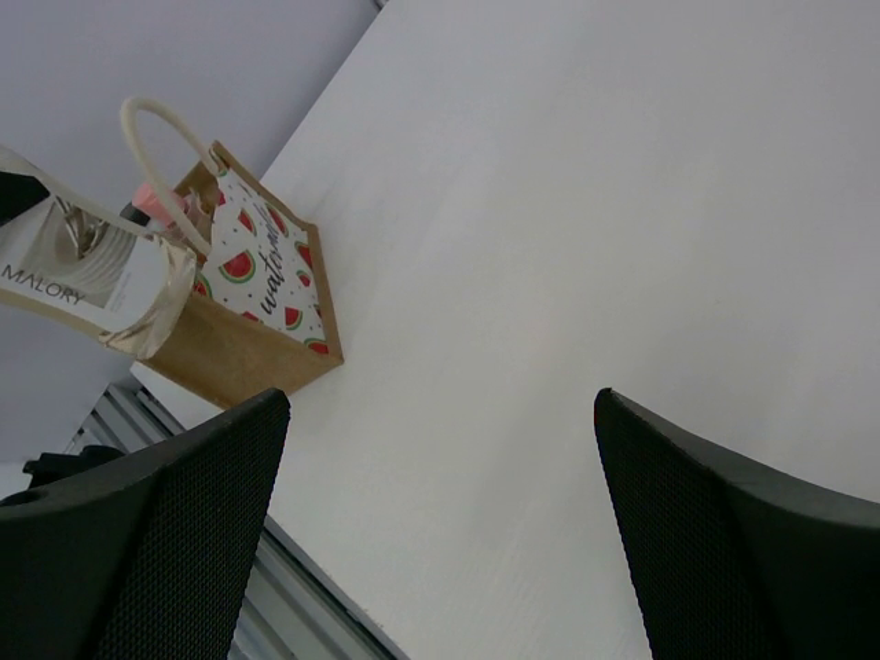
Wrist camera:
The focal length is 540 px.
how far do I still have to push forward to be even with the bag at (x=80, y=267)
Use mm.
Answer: 166 millimeters
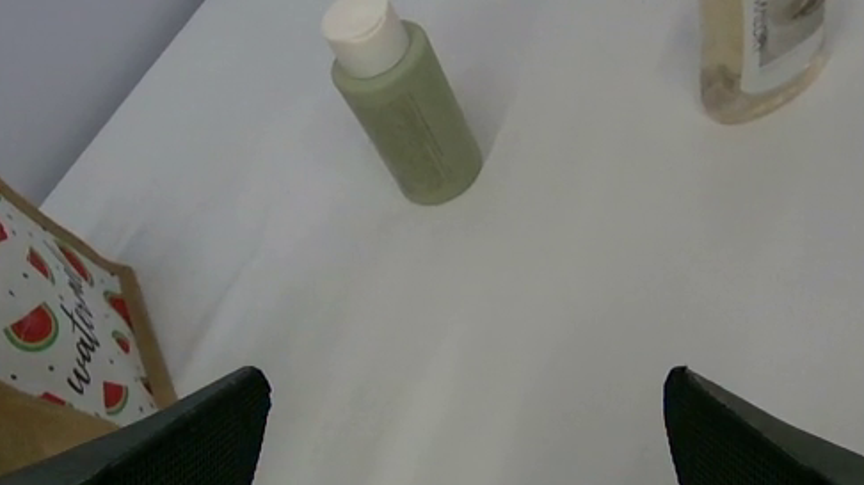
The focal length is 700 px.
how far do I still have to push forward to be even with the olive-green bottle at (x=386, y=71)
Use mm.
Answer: 314 millimeters
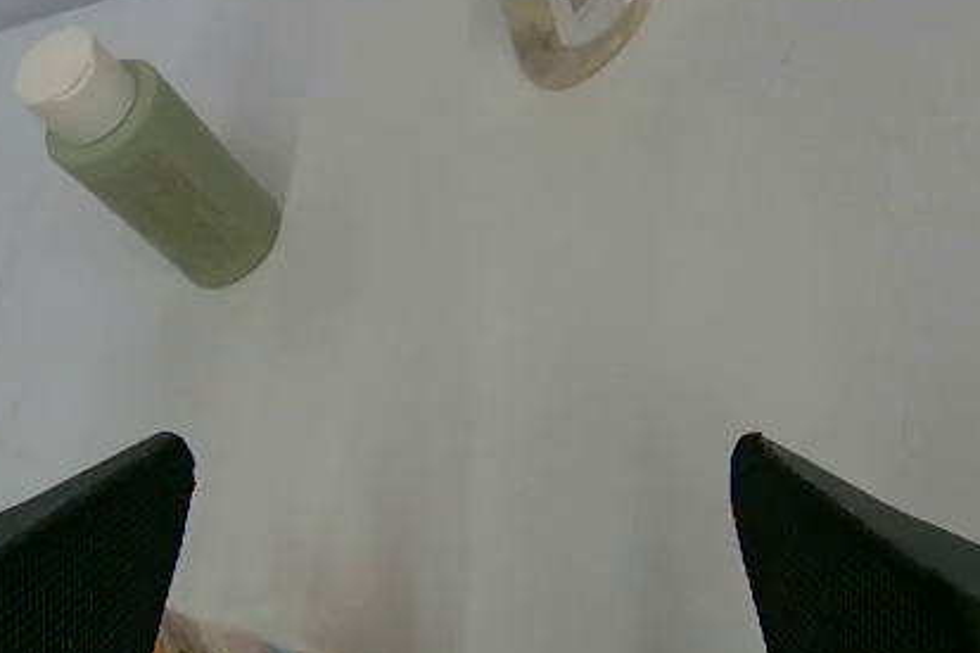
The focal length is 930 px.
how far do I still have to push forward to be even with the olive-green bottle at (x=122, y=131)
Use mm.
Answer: 287 millimeters
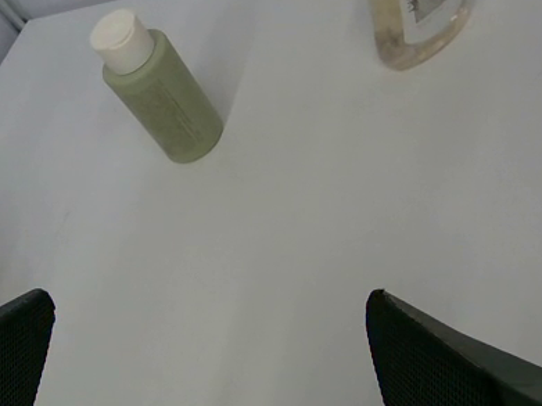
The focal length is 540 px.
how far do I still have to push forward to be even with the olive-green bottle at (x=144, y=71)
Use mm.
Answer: 328 millimeters
